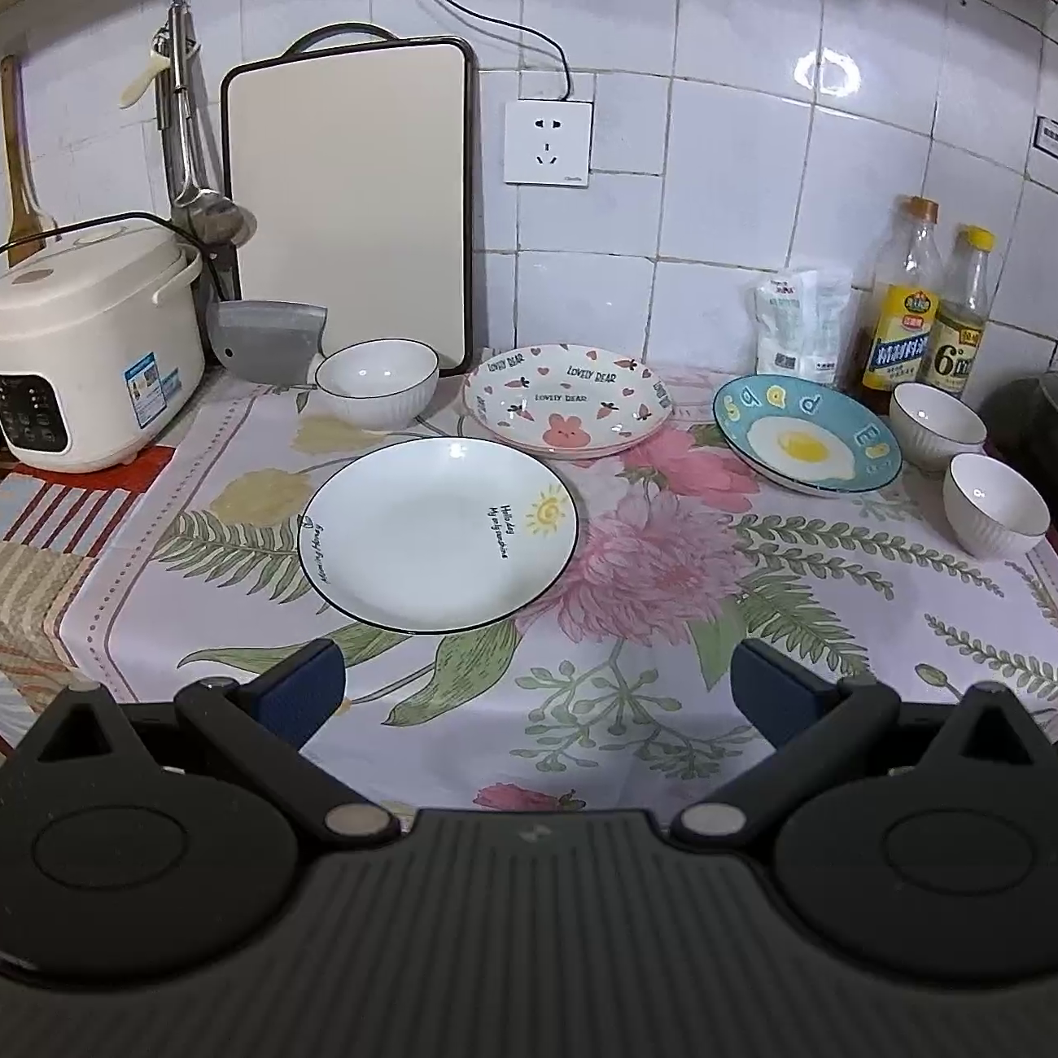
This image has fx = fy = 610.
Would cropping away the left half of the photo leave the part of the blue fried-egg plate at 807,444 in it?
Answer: Yes.
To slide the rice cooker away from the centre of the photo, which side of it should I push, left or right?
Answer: Right.
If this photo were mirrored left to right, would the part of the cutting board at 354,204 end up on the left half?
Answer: No.
